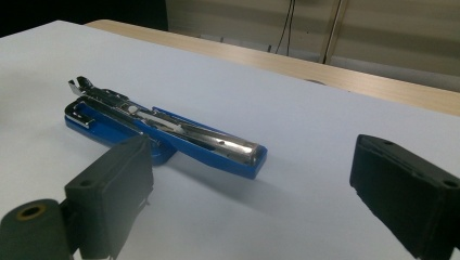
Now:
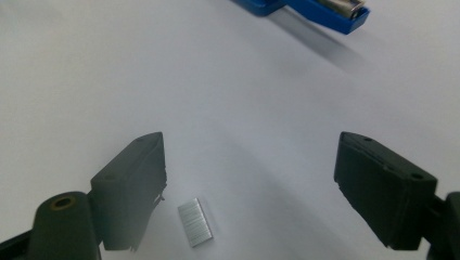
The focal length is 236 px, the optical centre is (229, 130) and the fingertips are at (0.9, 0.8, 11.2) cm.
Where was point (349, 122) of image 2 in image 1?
out of view
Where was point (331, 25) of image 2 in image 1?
[235, 171]
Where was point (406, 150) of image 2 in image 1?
out of view
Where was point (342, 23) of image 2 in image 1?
[245, 169]
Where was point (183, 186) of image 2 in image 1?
out of view
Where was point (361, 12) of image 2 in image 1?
[260, 154]
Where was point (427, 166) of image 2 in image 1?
out of view
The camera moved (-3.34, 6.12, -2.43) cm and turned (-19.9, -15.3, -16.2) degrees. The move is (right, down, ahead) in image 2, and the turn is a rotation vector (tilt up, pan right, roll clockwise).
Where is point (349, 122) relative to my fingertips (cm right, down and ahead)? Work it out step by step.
In image 1: out of view, so can't triangulate
Depth by eye ≈ 17.0 cm
Right of the camera ≈ 8.8 cm
Down from the camera ≈ -0.5 cm
From the fingertips = (right, down, depth) − fingertips = (8.8, -0.5, 17.0) − (0.9, 0.8, 11.2) = (7.9, -1.3, 5.8) cm
Between the fingers? no
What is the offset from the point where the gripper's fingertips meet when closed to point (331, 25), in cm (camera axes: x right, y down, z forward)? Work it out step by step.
In image 1: (235, 171)
Lens distortion: small
Corrected for the turn = (235, 171) rotated by (19.9, 15.3, 16.2) degrees = (299, 98)
Parallax in y = 98 − 25 = 73 px
Pixels from centre = 98 − 130 = -32 px
Depth = (focal length × move down − pixels from centre × move ahead) / parallax = (236 × 6.12 − (-32) × (-2.43)) / 73 = (1444.32 − 77.76) / 73 = 1366.56 / 73 = 18.7 cm
Right of the camera = (x − centre x) × depth / focal length = (331 − 229) × 18.7 / 236 = 8.1 cm
Down from the camera = (y − centre y) × depth / focal length = (25 − 130) × 18.7 / 236 = -8.3 cm
From the fingertips = (right, down, depth) − fingertips = (8.1, -8.3, 18.7) − (0.9, 0.8, 11.2) = (7.2, -9.1, 7.5) cm
Between the fingers? no
